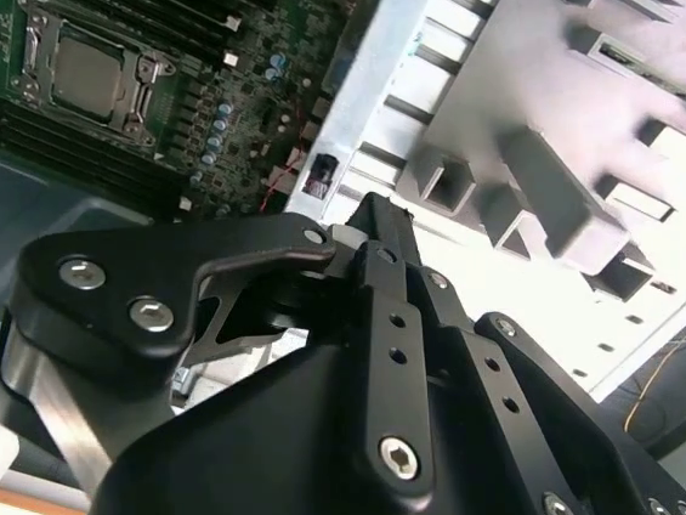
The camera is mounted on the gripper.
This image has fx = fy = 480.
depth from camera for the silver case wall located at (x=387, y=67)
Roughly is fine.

~17 centimeters.

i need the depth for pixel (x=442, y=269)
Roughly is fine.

~42 centimeters.

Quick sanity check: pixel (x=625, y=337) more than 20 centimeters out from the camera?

Yes.

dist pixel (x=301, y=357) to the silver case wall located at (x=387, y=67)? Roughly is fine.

~12 centimeters.

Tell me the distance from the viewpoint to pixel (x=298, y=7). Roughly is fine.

~30 centimeters.

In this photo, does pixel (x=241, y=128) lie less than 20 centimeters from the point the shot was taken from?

No.

